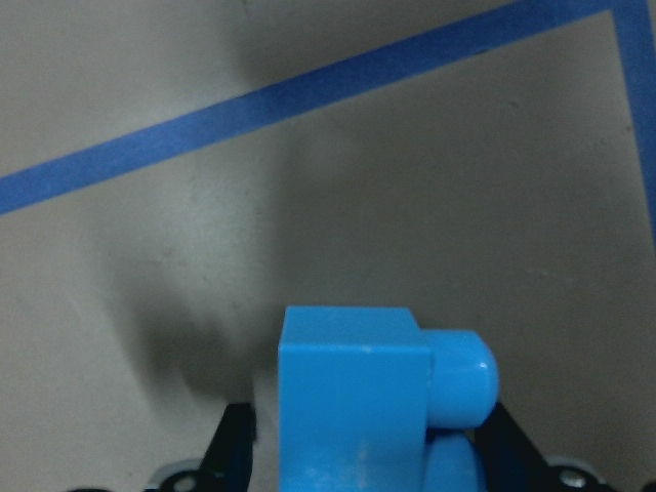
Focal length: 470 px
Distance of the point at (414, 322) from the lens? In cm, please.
13.6 centimetres

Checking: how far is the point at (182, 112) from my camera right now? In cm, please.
13.6 centimetres

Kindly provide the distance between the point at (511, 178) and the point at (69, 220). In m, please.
0.133 metres

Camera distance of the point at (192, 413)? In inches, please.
6.2 inches

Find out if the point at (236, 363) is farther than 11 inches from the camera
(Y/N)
N

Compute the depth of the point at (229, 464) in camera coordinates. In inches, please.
4.7 inches

